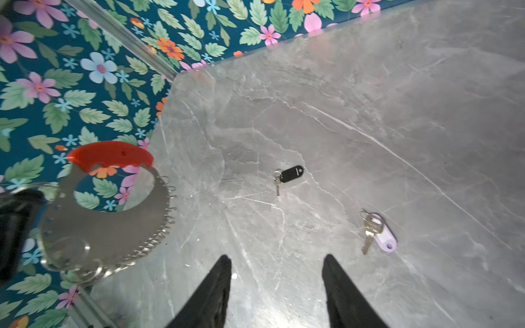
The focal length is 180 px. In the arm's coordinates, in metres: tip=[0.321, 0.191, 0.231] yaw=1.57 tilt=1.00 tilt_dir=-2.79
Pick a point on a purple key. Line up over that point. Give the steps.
Purple key: at (372, 230)
Going straight down, the gripper lands at: (345, 255)
Offset right in the image: about 0.042 m
Offset up in the image: about 0.030 m
Image right, in the arm's axes = (cos(yaw), sin(yaw)) = (cos(1.57), sin(1.57)) = (0.001, 1.000)
Image up, in the arm's axes = (-sin(yaw), cos(yaw)) = (-1.000, 0.001)
Move = offset right * image right + offset up * image up = 0.042 * (0.001, 1.000) + 0.030 * (-1.000, 0.001) = (-0.030, 0.042) m
Target = tip + move = (0.321, 0.191) + (-0.030, 0.042) = (0.291, 0.233) m
Distance to move = sqrt((-0.030)^2 + 0.042^2) = 0.052 m
Lined up before the move (within 0.02 m)? 0.052 >= 0.02, so no
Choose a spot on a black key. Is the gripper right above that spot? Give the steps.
Black key: at (287, 174)
Going straight down, the gripper lands at: (345, 255)
Offset right in the image: about -0.083 m
Offset up in the image: about 0.129 m
Image right, in the arm's axes = (cos(yaw), sin(yaw)) = (cos(1.57), sin(1.57)) = (0.001, 1.000)
Image up, in the arm's axes = (-sin(yaw), cos(yaw)) = (-1.000, 0.001)
Move = offset right * image right + offset up * image up = -0.083 * (0.001, 1.000) + 0.129 * (-1.000, 0.001) = (-0.129, -0.083) m
Target = tip + move = (0.321, 0.191) + (-0.129, -0.083) = (0.192, 0.108) m
Distance to move = sqrt((-0.129)^2 + (-0.083)^2) = 0.153 m
Lined up (within 0.02 m)? 0.153 >= 0.02, so no
